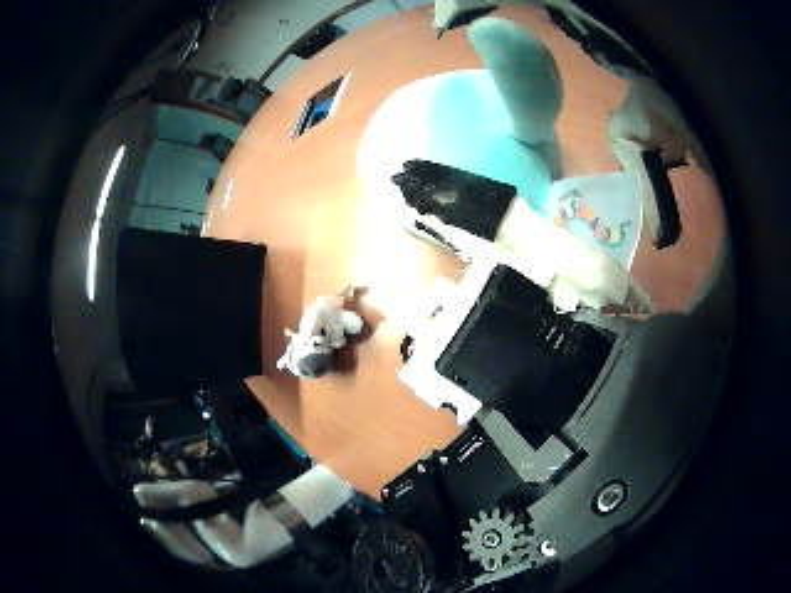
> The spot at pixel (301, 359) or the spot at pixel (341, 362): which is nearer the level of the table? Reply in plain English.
It's the spot at pixel (341, 362).
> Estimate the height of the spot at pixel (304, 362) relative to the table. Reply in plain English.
Its height is 1.8 inches.
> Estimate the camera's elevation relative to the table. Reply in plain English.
It's 5.8 inches up.
